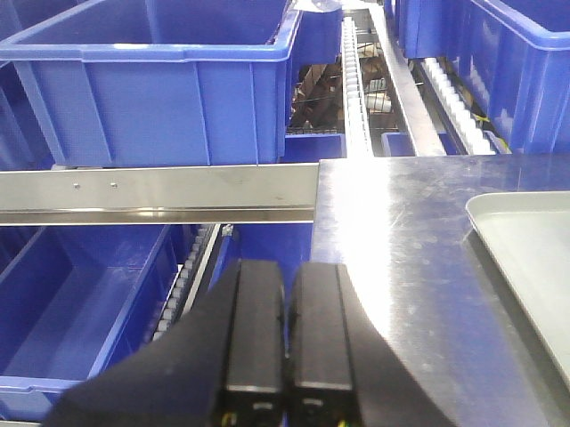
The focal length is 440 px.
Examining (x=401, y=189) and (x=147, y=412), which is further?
(x=401, y=189)

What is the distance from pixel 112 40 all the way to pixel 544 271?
765mm

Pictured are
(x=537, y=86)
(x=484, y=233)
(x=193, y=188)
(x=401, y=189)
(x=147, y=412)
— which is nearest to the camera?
(x=147, y=412)

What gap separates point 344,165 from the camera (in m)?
0.539

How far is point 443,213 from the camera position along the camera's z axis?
1.371ft

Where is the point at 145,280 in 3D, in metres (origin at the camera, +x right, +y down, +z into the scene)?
(-0.296, 0.202, 1.003)

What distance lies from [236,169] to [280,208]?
0.088 meters

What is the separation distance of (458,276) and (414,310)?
54 mm

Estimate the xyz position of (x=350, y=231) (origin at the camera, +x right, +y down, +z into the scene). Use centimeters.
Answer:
(6.9, 3.6, 40.2)

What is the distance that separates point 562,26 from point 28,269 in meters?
1.290

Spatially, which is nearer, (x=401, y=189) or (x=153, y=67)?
(x=401, y=189)

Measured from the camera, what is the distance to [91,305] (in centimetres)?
117.8

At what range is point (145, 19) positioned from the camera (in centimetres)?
96.4

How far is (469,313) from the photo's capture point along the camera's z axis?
11.73 inches

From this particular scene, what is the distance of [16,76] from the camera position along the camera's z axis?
0.595 meters

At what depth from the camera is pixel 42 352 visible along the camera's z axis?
3.391ft

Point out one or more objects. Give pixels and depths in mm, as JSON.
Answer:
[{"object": "shelf rail", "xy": [161, 195], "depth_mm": 627}]

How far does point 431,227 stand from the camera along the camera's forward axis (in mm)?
398
